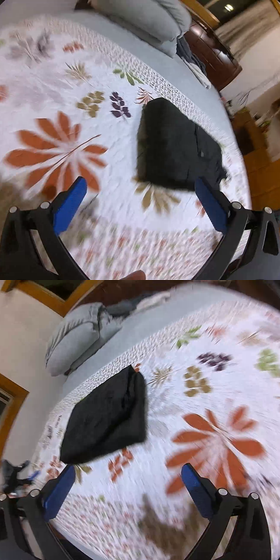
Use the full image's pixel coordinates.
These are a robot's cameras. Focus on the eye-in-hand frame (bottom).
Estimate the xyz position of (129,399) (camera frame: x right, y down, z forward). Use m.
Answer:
(-0.026, -0.050, 0.321)

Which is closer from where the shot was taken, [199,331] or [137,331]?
[199,331]

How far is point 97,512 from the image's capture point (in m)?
0.270

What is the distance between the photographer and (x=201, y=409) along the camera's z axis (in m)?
0.245

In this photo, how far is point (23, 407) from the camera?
1282 mm

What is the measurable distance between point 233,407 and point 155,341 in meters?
0.459

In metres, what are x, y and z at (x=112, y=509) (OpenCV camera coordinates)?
(-0.059, 0.207, 0.251)

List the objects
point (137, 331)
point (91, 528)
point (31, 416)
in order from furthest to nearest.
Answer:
1. point (31, 416)
2. point (137, 331)
3. point (91, 528)

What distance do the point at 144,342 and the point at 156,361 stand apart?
230 millimetres

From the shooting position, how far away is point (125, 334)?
32.77 inches

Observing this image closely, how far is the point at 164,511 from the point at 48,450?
80.3 centimetres

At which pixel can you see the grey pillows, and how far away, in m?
[77, 336], 0.907 m

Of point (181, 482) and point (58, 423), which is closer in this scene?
point (181, 482)

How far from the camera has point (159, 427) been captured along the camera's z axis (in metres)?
0.290

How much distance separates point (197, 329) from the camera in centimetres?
36.6

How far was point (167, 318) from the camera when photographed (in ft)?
1.842

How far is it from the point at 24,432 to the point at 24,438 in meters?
0.079

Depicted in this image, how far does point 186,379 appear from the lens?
0.303 metres
